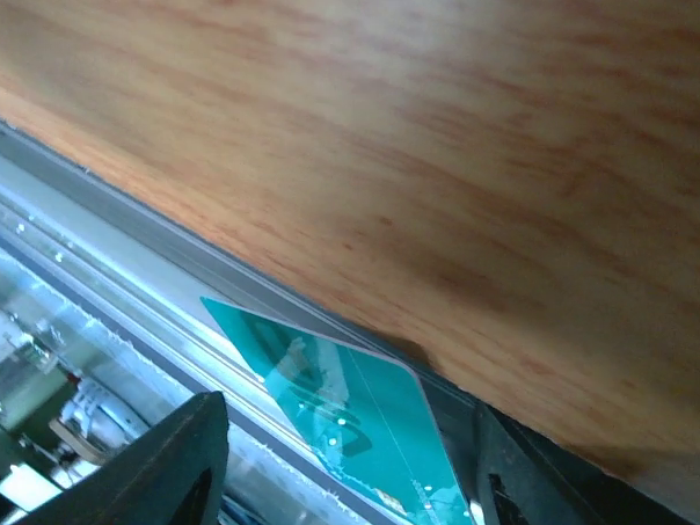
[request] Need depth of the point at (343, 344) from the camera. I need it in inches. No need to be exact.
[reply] about 3 inches
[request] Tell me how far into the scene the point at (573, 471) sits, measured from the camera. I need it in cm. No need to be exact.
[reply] about 6 centimetres
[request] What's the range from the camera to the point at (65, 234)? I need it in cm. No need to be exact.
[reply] about 15 centimetres
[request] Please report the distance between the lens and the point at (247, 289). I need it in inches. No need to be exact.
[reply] about 4 inches
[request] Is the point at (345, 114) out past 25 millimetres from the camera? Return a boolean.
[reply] true
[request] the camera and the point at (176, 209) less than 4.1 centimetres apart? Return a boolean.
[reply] false
